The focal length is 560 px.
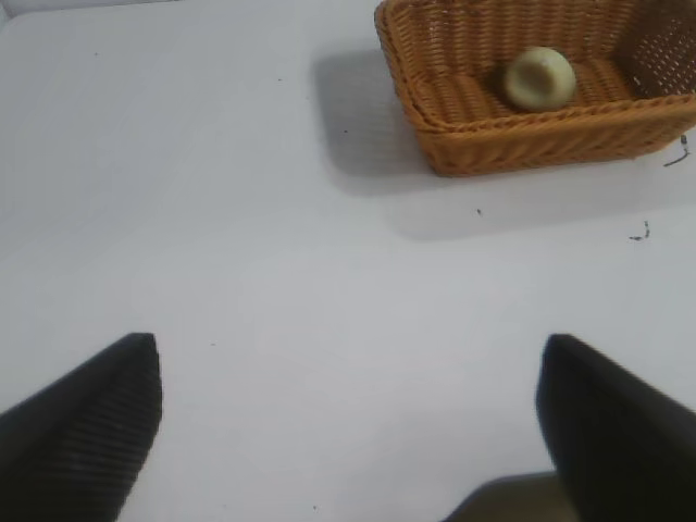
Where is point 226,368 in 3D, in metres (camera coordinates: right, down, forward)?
(-0.083, 0.079, 0.367)

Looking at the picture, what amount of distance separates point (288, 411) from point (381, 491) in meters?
0.073

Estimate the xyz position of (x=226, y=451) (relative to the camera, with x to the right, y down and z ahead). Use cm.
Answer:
(-7.6, 12.2, 33.5)

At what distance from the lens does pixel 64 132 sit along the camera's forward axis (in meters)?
0.502

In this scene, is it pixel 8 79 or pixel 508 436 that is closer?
pixel 508 436

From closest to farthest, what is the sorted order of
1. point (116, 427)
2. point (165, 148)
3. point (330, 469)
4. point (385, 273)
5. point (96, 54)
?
point (116, 427)
point (330, 469)
point (385, 273)
point (165, 148)
point (96, 54)

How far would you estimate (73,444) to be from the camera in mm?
88

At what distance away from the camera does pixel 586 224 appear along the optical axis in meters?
0.431

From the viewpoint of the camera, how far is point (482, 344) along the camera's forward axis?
14.63 inches

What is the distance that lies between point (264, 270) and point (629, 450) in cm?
34.0

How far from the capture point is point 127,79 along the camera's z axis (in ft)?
1.786

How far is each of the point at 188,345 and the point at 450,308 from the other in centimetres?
17.9

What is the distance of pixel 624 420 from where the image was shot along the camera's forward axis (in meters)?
0.091

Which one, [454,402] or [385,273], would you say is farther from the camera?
[385,273]

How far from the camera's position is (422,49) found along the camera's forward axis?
50.8 cm

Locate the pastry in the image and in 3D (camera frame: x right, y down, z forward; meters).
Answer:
[538,79], at (0.153, -0.139, 0.471)

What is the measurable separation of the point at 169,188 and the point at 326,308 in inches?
6.87

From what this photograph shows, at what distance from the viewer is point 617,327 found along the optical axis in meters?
0.379
